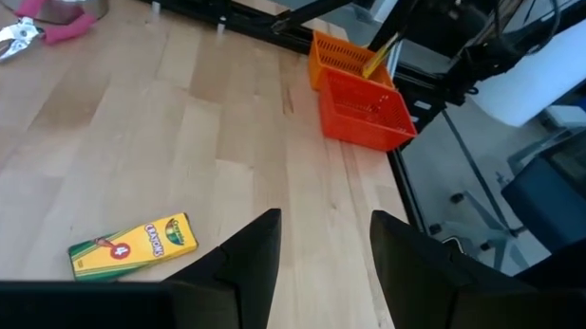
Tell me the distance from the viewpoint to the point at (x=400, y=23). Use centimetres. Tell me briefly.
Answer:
The z-distance from the camera to the point at (x=400, y=23) is 56.6 centimetres.
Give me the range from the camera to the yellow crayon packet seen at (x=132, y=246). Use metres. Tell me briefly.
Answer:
The camera is separated from the yellow crayon packet seen at (x=132, y=246) by 0.276 metres.
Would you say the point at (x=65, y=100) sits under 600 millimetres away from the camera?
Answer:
yes
